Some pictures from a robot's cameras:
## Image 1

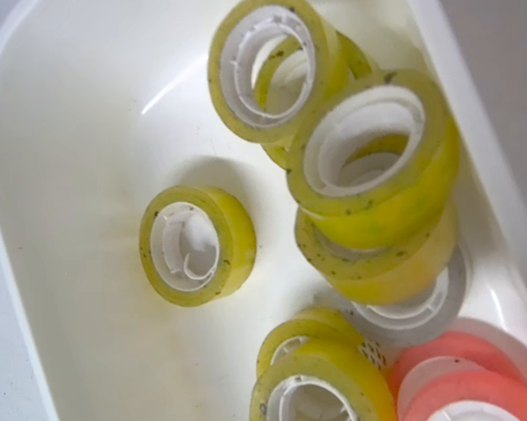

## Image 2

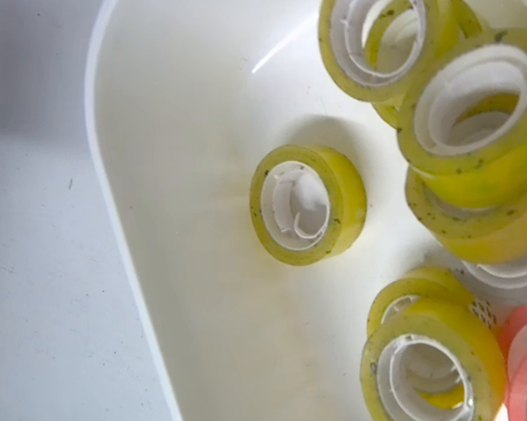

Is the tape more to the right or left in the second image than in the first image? right
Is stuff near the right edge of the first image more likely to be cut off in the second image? yes
